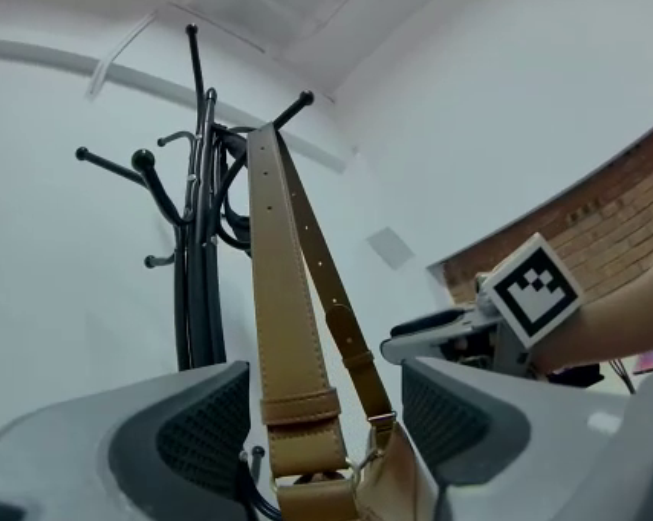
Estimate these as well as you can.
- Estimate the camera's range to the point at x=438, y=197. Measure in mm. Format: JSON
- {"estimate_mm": 1116}
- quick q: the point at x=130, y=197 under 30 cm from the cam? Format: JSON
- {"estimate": false}
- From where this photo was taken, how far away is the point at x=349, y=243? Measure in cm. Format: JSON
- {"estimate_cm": 105.2}
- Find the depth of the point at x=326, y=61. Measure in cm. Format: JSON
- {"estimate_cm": 150.6}
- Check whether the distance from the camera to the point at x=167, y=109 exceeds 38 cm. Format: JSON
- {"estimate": true}
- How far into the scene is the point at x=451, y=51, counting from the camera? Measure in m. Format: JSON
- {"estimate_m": 1.039}
